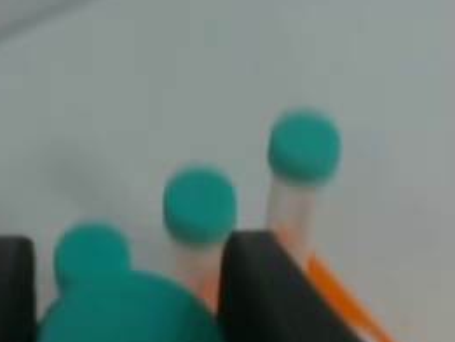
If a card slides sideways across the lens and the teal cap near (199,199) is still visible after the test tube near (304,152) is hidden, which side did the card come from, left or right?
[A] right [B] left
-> A
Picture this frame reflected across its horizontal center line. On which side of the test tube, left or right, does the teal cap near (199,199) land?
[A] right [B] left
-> B
